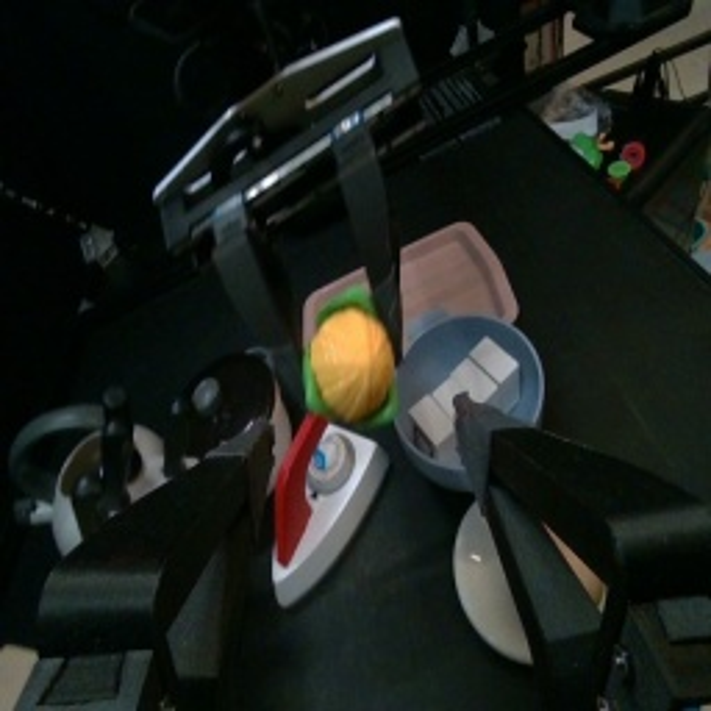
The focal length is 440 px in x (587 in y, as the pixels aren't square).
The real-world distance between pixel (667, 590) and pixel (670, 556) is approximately 4 mm.
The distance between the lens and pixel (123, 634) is 69 mm.
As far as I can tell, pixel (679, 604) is 71 mm from the camera.
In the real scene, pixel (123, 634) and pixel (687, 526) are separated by 94 mm, point to point.
